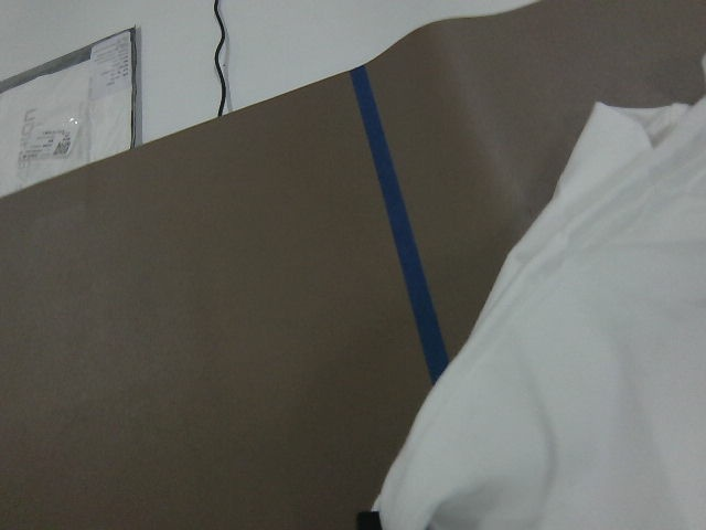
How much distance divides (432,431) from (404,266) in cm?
9.2

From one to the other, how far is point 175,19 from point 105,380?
45.2 cm

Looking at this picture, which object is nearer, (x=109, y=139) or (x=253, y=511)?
(x=253, y=511)

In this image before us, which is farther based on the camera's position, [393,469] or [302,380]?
[302,380]

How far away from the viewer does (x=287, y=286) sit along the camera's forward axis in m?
0.271

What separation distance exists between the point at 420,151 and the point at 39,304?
24.6 cm

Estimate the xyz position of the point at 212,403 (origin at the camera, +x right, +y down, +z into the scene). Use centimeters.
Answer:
(-7.0, 6.7, 25.5)

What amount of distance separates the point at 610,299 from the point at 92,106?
1.757ft

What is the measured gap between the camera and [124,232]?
0.317 m

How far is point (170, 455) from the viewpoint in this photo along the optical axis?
0.249 m

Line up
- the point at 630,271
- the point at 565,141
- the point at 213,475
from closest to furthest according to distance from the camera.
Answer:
the point at 630,271, the point at 213,475, the point at 565,141

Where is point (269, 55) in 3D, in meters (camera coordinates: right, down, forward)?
(-0.083, -0.210, 0.509)

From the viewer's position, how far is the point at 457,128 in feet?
0.934

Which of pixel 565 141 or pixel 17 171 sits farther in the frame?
pixel 17 171

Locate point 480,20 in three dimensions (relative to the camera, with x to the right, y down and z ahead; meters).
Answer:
(0.077, -0.151, 0.312)

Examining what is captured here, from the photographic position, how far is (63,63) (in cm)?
58.7

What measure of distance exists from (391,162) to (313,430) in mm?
148

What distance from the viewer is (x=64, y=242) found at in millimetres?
327

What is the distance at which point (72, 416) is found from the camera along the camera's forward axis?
272mm

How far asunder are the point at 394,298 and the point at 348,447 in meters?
0.073

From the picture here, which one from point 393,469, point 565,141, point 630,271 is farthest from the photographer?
point 565,141

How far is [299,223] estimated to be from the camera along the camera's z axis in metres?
0.286

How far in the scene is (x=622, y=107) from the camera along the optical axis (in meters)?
0.262
